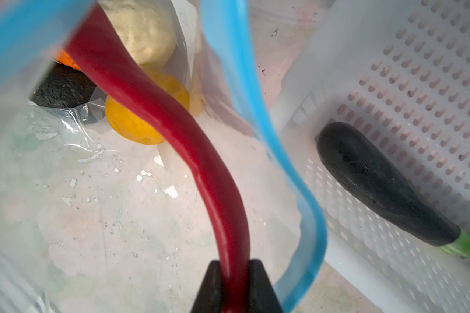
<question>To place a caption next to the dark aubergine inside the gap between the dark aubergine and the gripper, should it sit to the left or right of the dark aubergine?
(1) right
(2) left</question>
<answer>(2) left</answer>
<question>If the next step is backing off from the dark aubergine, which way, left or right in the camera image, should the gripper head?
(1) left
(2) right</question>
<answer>(1) left</answer>
